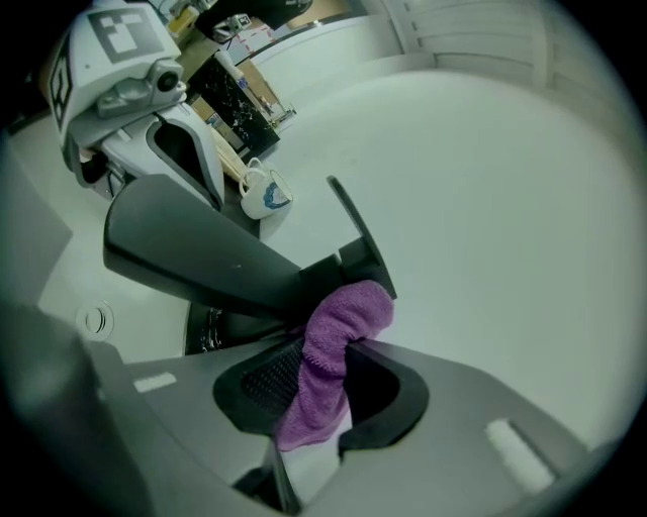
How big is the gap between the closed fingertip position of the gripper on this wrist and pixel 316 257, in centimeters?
11.9

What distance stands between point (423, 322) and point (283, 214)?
11.76 inches

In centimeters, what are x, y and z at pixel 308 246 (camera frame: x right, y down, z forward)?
(-2.5, -1.7, 23.1)

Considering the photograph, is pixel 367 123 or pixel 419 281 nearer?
pixel 419 281

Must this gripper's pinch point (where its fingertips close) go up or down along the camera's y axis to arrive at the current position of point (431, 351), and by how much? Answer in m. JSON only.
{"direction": "down", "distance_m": 0.030}

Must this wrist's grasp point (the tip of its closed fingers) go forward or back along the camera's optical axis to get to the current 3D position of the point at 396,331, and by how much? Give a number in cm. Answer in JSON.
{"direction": "forward", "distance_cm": 2.1}

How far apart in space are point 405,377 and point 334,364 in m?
0.046

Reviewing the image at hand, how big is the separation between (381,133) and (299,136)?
0.429 metres

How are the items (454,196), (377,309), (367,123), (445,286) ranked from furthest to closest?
1. (367,123)
2. (454,196)
3. (445,286)
4. (377,309)

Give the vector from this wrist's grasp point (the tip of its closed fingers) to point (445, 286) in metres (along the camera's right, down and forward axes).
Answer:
(0.123, -0.026, 0.017)

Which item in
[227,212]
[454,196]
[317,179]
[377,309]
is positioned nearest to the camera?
[377,309]

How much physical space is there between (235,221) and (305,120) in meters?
0.882

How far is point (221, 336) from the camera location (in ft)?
0.410

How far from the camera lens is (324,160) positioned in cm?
34.9

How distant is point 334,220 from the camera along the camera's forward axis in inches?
9.12

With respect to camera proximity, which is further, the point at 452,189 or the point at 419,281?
the point at 452,189

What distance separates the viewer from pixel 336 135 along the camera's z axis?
40.6 centimetres

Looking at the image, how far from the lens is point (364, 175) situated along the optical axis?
0.830ft

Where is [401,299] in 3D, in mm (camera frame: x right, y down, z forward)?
(76, 41, 139)

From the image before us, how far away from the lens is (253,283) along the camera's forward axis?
69 mm

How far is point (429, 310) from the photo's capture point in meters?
0.122

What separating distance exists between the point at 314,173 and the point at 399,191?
217mm

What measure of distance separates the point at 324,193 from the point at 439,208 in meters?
0.197

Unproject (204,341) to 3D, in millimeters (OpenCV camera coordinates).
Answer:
(-120, 84, 118)

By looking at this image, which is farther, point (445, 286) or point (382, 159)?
point (382, 159)

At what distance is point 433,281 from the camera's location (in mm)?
132

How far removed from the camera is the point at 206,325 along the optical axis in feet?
0.417
